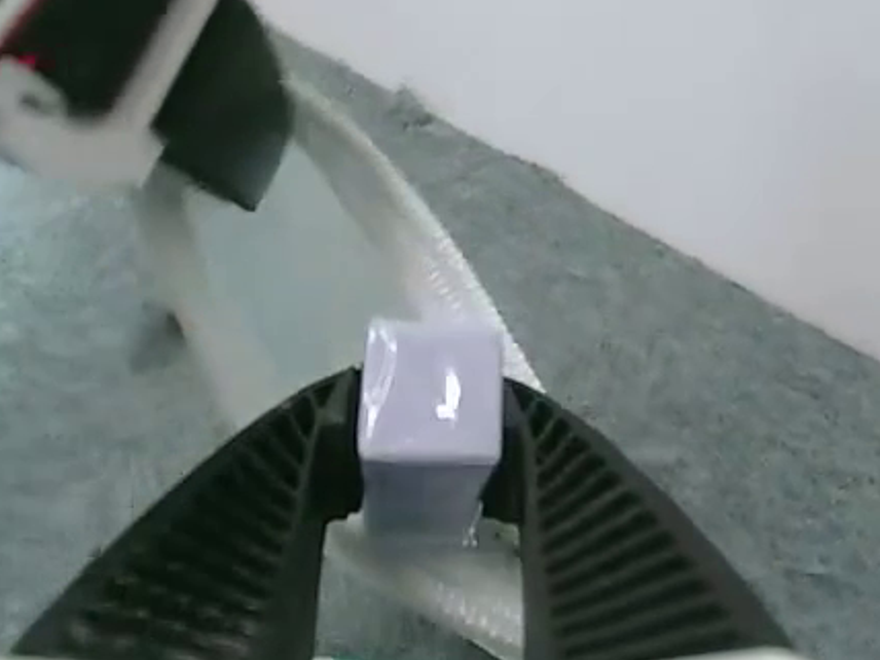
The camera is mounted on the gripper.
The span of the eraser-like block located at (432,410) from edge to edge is 1.7 cm.
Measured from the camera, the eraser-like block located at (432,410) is 11.4 cm away.
